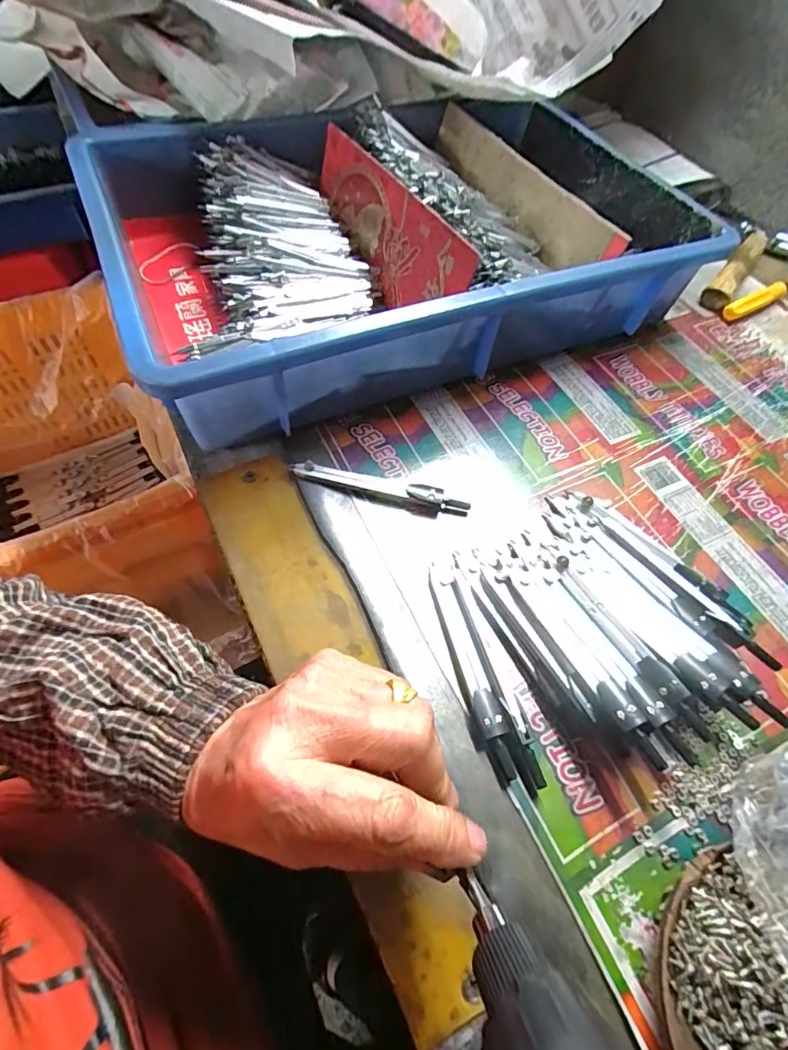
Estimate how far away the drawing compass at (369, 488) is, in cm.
30.6
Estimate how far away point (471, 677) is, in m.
0.24
